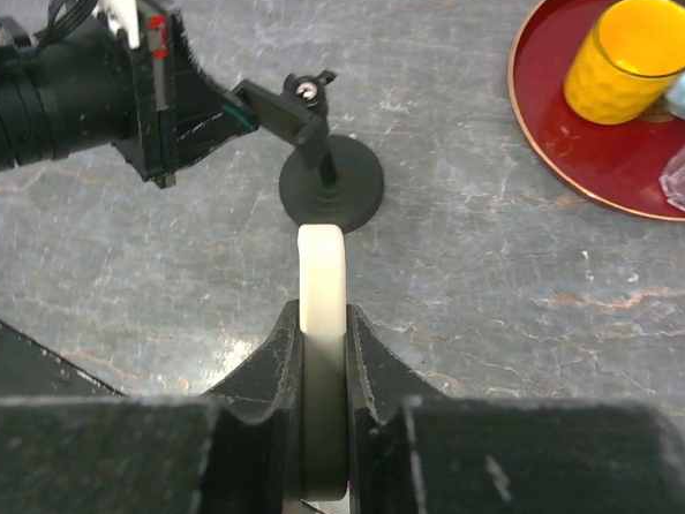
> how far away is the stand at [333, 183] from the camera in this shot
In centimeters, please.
approximately 46.5 centimeters
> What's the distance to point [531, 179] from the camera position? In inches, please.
approximately 18.3 inches
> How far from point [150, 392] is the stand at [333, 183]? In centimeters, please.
approximately 28.1 centimeters
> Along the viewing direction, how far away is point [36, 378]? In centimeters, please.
approximately 46.1 centimeters
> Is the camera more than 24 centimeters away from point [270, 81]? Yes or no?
yes
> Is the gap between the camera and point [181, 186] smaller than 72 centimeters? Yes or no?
yes
